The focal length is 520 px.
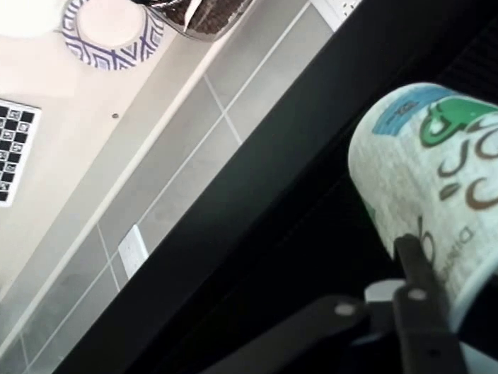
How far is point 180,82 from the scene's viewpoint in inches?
37.06

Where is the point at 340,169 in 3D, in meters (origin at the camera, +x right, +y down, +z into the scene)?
(0.048, -0.009, 0.269)

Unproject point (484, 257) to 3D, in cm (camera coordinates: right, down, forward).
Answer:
(5.6, 1.7, 11.6)

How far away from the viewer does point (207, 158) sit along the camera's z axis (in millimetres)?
870

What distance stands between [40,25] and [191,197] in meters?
0.34

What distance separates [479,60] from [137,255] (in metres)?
0.81

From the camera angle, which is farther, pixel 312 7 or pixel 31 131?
pixel 31 131

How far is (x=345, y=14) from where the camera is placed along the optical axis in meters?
0.71

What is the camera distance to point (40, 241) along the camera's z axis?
1223 millimetres

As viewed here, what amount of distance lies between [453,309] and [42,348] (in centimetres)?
119.8

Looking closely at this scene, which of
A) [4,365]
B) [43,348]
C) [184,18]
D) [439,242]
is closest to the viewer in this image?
[439,242]

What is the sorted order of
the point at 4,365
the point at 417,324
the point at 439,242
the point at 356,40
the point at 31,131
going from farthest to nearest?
1. the point at 4,365
2. the point at 31,131
3. the point at 356,40
4. the point at 439,242
5. the point at 417,324

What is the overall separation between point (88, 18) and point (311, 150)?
71.2 centimetres

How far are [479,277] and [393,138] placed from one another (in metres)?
0.07

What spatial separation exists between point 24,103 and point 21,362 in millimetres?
604

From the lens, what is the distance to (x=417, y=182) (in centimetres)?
15.5

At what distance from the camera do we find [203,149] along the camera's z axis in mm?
881

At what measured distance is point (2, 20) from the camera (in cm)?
84.8

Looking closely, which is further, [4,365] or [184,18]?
[4,365]

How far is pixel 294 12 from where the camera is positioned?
2.562 ft

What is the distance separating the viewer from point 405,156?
0.549 feet

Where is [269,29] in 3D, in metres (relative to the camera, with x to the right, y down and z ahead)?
(0.034, -0.242, 0.813)

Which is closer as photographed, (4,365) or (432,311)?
(432,311)
